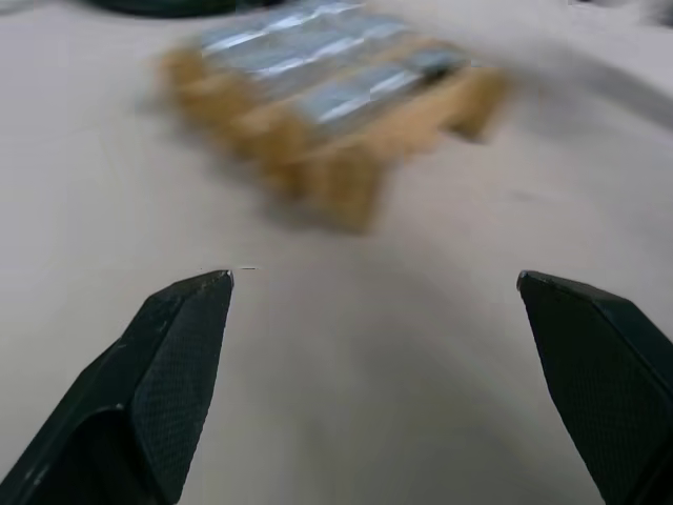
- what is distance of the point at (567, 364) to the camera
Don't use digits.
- eighty-one millimetres
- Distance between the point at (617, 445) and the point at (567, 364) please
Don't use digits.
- seventeen millimetres
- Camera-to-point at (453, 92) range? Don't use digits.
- two hundred fifty-two millimetres
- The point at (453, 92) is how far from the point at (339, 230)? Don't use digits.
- one hundred nineteen millimetres
